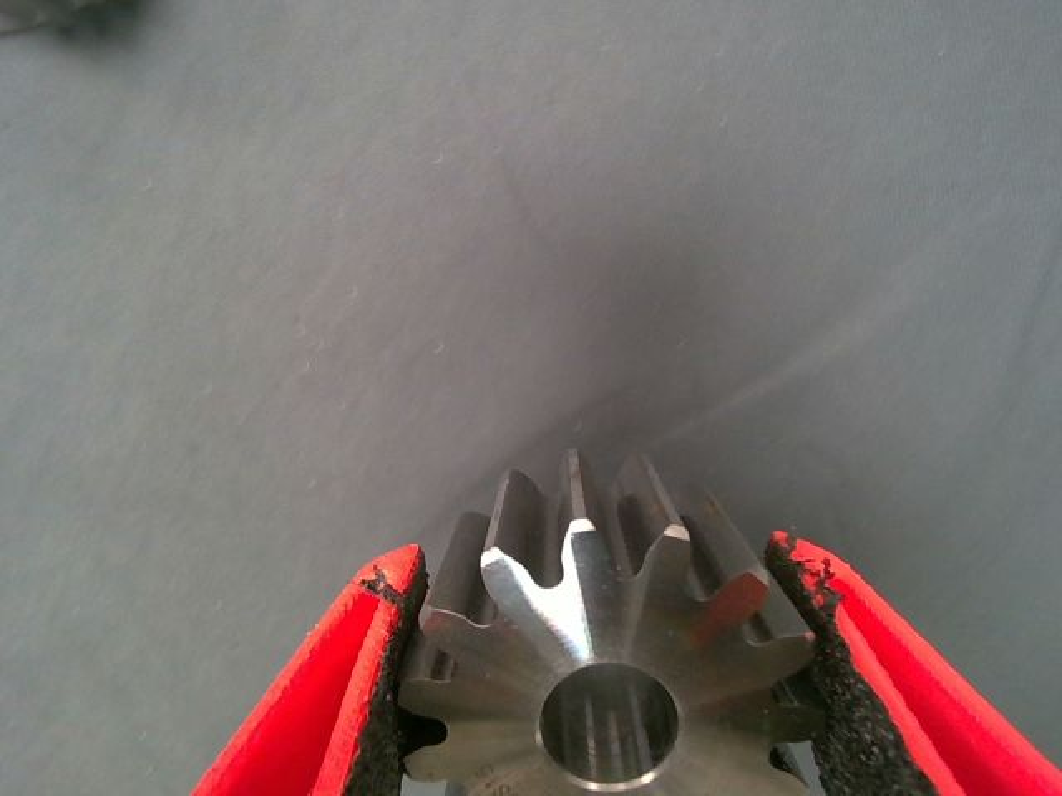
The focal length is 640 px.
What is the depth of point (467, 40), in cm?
14.2
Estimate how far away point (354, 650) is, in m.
0.073
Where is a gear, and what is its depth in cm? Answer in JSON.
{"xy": [606, 645], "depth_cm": 7.1}
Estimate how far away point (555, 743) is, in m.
0.075
